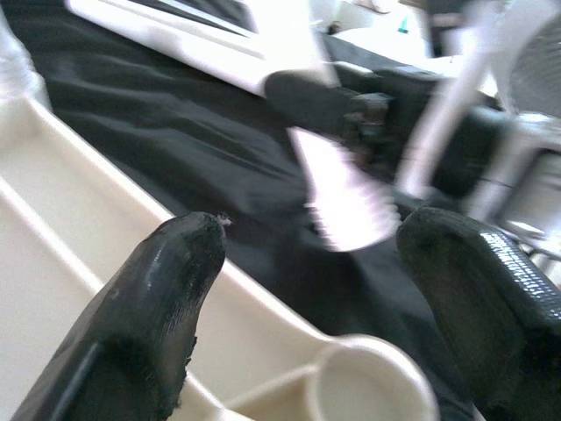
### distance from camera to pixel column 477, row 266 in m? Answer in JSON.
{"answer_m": 0.068}

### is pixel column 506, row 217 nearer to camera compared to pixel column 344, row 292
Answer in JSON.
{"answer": true}

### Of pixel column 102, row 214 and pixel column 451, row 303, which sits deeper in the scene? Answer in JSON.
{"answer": "pixel column 102, row 214"}

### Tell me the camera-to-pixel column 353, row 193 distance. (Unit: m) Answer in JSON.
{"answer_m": 0.203}

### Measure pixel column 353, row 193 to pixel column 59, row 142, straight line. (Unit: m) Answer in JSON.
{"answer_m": 0.199}

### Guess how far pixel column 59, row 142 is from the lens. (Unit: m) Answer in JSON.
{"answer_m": 0.238}

